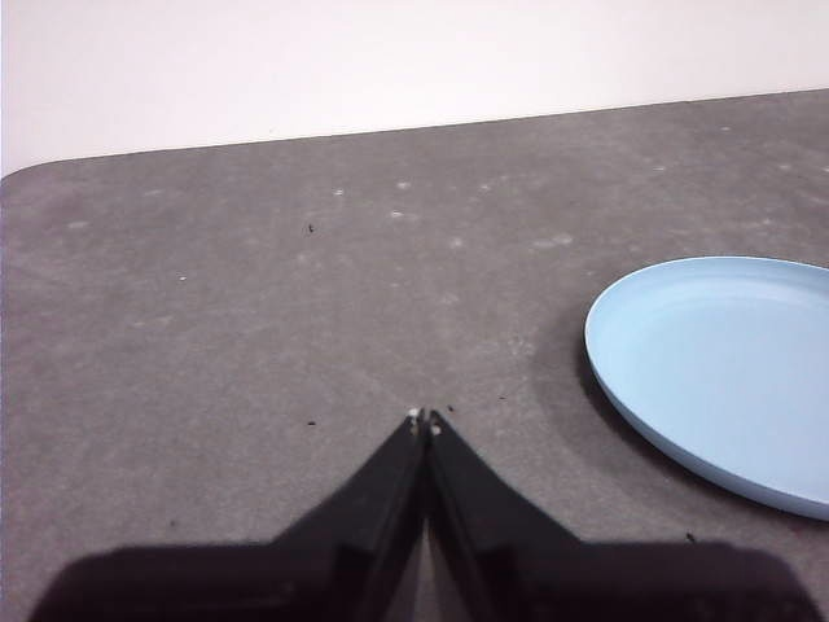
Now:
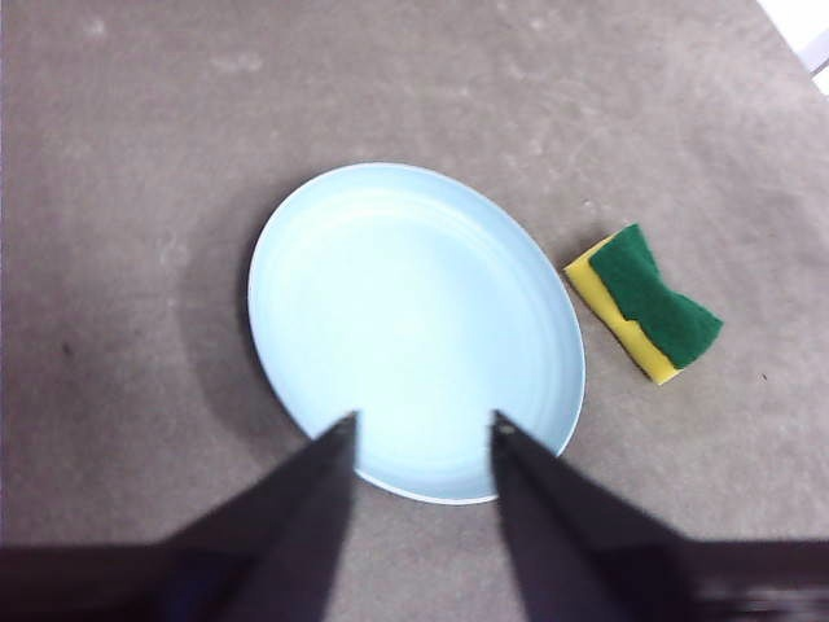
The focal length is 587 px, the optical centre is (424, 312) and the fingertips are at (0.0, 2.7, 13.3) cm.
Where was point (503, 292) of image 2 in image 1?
out of view
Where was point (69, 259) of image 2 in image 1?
[448, 357]
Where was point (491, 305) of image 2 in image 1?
out of view
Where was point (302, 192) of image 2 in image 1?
[622, 284]
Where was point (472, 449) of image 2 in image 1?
out of view
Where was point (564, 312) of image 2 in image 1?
out of view
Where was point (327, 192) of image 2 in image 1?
[646, 285]
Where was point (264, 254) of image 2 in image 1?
[596, 329]
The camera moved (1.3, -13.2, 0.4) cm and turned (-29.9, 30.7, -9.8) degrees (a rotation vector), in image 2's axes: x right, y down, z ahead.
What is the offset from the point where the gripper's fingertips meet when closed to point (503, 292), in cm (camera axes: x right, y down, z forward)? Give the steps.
In image 1: out of view, so can't triangulate
Depth by eye ≈ 37.4 cm
Right of the camera = (x - centre x) * depth / focal length = (503 - 424) * 37.4 / 587 = 5.0 cm
Down from the camera = (y - centre y) * depth / focal length = (292 - 312) * 37.4 / 587 = -1.3 cm
Offset = (right, down, depth) - fingertips = (5.0, -1.3, 37.4) - (0.0, 2.7, 13.3) = (5.0, -4.0, 24.1) cm
Would the fingertips close on that exact spot? no
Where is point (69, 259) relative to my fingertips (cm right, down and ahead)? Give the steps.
In image 1: (448, 357)
Lens distortion: small
Without the rotation = (448, 357) rotated by (29.9, -30.7, 9.8) degrees = (104, -23)
Disparity in y = -23 - 259 = -282 px
Pixels from centre = -23 - 312 = -335 px
Depth = (focal length * move down - pixels from centre * move ahead) / disparity = (587 * (-13.2) - (-335) * 0.4) / (-282) = (-7748.4 - (-134)) / (-282) = -7614.4 / (-282) = 27.0 cm
Right of the camera = (x - centre x) * depth / focal length = (69 - 424) * 27.0 / 587 = -16.3 cm
Down from the camera = (y - centre y) * depth / focal length = (259 - 312) * 27.0 / 587 = -2.4 cm
Offset = (right, down, depth) - fingertips = (-16.3, -2.4, 27.0) - (0.0, 2.7, 13.3) = (-16.3, -5.1, 13.7) cm
Would the fingertips close on that exact spot? no
